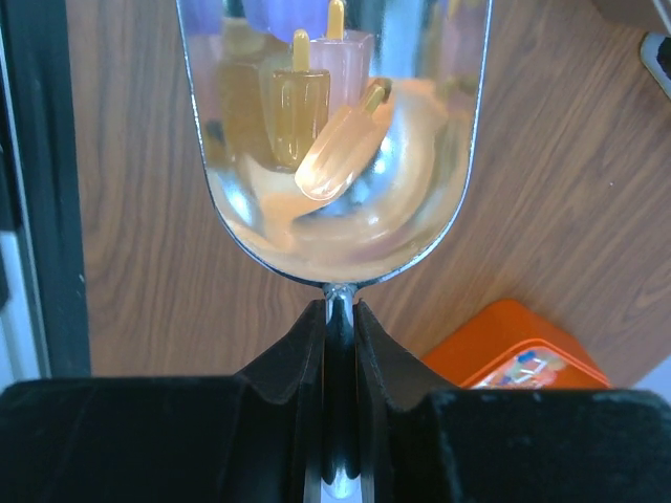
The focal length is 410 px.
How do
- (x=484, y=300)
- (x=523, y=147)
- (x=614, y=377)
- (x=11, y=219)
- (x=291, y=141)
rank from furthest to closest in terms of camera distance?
(x=614, y=377) > (x=484, y=300) > (x=523, y=147) > (x=11, y=219) > (x=291, y=141)

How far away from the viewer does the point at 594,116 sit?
29.6 centimetres

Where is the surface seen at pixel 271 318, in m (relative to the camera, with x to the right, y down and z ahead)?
(-0.064, 0.053, 0.365)

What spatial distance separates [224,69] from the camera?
0.095 meters

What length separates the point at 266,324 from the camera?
0.369 m

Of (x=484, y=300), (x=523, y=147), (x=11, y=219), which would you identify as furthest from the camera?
(x=484, y=300)

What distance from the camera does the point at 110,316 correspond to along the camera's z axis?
0.329m

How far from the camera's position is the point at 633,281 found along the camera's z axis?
1.422ft

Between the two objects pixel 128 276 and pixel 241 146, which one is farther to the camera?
pixel 128 276

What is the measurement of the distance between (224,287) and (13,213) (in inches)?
5.73

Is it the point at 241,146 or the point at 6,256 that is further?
the point at 6,256

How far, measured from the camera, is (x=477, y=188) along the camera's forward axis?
1.038ft

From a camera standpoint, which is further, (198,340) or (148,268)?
(198,340)

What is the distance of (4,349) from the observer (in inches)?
12.82

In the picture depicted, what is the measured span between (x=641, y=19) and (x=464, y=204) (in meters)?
0.151

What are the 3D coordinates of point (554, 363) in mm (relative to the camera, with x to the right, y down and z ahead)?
(250, 125, 488)

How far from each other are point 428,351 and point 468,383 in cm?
5.9

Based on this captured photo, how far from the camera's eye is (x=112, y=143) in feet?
0.801

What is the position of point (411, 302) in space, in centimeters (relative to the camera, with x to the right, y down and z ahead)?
(6.3, 4.1, 38.6)

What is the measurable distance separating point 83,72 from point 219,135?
173 mm

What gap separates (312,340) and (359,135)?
4.9 centimetres

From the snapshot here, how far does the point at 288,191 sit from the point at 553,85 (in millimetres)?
250

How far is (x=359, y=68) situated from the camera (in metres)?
0.092
